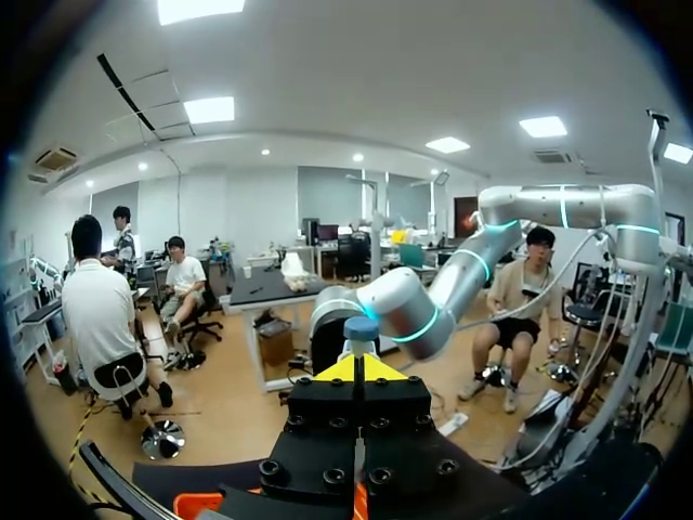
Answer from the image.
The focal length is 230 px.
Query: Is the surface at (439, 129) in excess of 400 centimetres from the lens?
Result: no
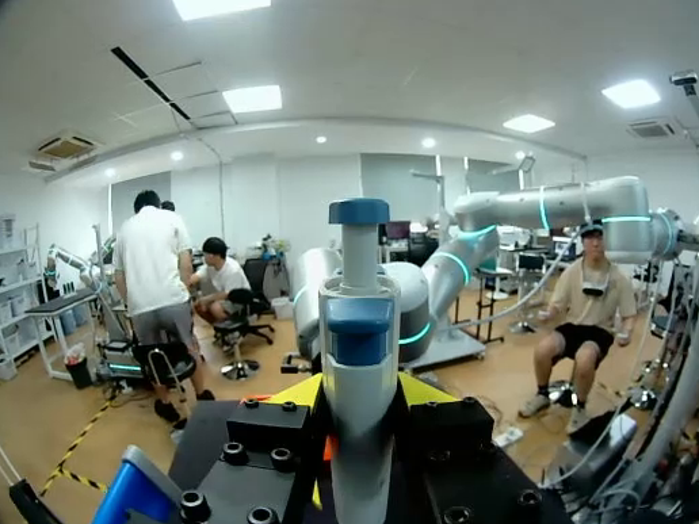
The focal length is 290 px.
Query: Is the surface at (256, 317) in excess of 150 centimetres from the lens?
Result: yes
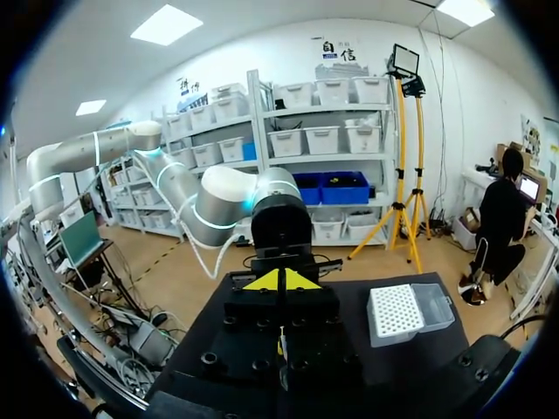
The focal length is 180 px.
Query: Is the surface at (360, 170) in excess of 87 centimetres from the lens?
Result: yes
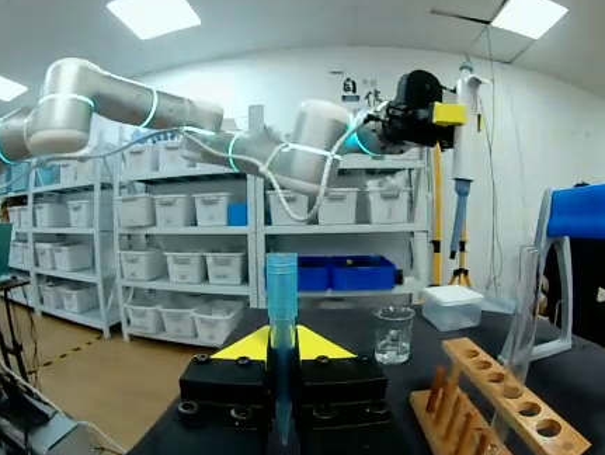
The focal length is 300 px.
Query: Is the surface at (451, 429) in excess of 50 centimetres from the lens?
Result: no
